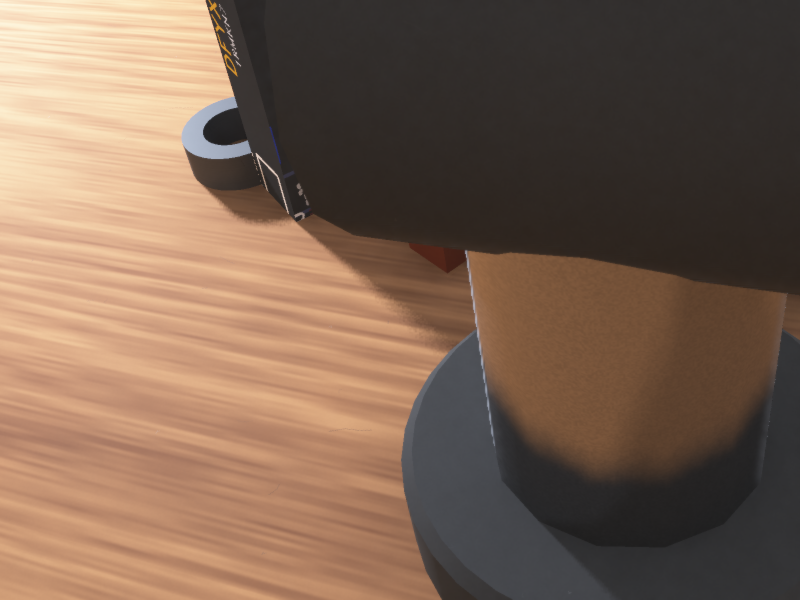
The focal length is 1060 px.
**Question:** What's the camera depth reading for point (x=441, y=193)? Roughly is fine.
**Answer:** About 0.21 m.

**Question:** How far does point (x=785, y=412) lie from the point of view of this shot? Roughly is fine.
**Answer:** About 0.33 m.

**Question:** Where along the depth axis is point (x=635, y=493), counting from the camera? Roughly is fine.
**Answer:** About 0.28 m.

